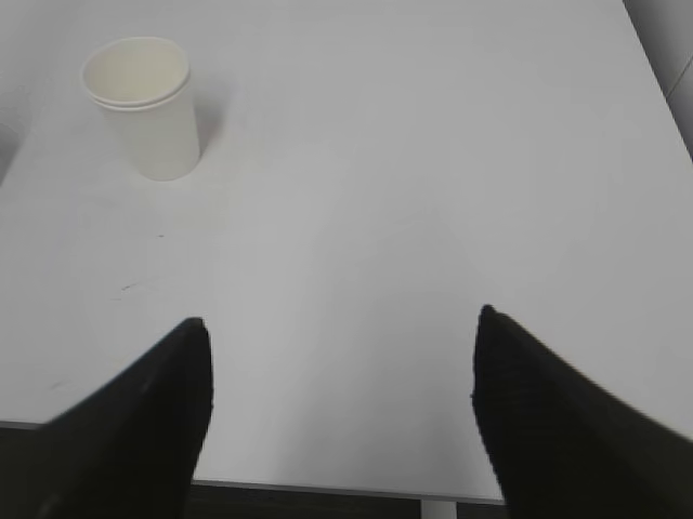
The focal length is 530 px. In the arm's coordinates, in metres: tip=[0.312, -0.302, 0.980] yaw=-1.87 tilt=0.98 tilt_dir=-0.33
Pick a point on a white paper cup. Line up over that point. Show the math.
White paper cup: pixel (135, 78)
Going straight down, the gripper lands at: (324, 484)
Error right in the picture: about -0.144 m
Error up in the picture: about 0.278 m
Picture right, in the arm's axes = (cos(yaw), sin(yaw)) = (cos(-1.87), sin(-1.87)) = (-0.295, -0.956)
Picture up, in the arm's axes = (-sin(yaw), cos(yaw)) = (0.956, -0.295)
Move = error right * picture right + error up * picture up = -0.144 * (-0.295, -0.956) + 0.278 * (0.956, -0.295) = (0.308, 0.056) m
New position = tip + move = (0.312, -0.302) + (0.308, 0.056) = (0.620, -0.246) m
Distance to move = sqrt(0.308^2 + 0.056^2) = 0.313 m
Lined up before moving (within 0.02 m)? 0.313 >= 0.02, so no
